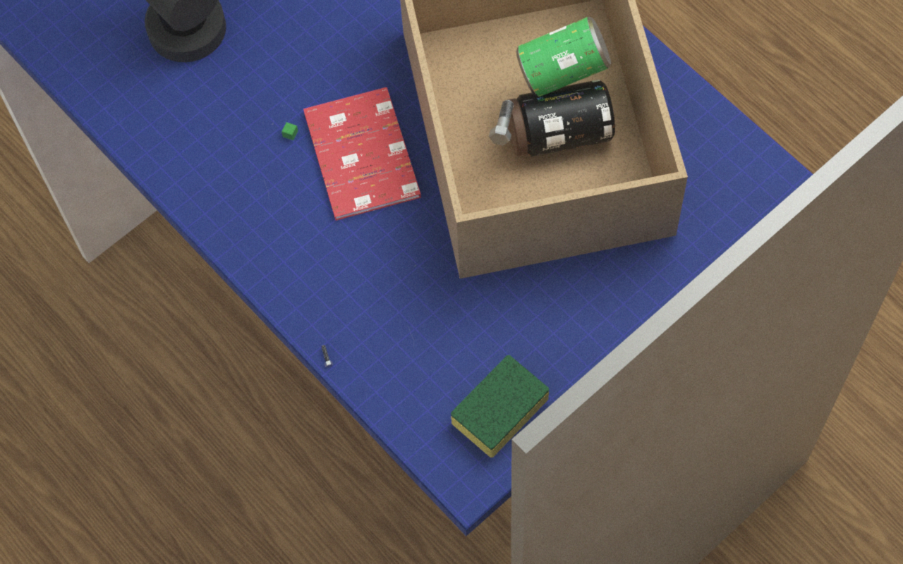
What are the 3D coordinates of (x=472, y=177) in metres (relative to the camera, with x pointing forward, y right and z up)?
(2.455, 0.029, 0.145)

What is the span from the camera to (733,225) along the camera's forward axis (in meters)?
2.416

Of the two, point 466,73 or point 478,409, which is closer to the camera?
point 478,409

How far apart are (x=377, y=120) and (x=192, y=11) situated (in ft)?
0.972

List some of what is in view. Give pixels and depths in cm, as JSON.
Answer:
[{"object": "sponge", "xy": [499, 405], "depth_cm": 227.8}, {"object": "book", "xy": [362, 154], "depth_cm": 246.6}]

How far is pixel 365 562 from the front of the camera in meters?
3.148

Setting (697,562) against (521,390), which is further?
(697,562)

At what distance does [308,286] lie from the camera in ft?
7.863

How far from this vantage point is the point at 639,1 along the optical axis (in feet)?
11.875

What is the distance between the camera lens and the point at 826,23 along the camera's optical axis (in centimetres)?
358.5

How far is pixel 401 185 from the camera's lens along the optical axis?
244.3cm

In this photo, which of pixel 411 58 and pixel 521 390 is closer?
pixel 521 390

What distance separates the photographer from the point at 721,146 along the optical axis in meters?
2.467

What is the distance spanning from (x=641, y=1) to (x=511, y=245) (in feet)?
4.661

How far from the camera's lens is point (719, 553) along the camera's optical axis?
3.137m

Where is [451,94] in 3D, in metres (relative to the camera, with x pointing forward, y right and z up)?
(2.511, -0.001, 0.266)

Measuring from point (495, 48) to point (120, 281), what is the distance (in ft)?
3.766

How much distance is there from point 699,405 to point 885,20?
1.698 metres
